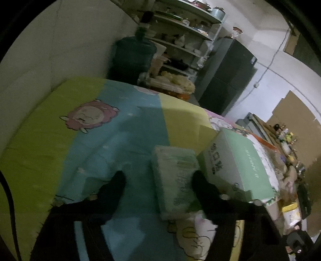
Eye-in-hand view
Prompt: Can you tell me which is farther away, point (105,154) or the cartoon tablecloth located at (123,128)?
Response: The cartoon tablecloth located at (123,128)

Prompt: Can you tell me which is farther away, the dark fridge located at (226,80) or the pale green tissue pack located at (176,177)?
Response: The dark fridge

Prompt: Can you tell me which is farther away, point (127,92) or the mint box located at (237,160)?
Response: Point (127,92)

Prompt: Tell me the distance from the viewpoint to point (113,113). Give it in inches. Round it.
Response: ~7 in

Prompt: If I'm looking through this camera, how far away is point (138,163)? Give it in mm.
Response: ~139 mm

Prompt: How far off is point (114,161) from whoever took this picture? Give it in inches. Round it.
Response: ~5 in

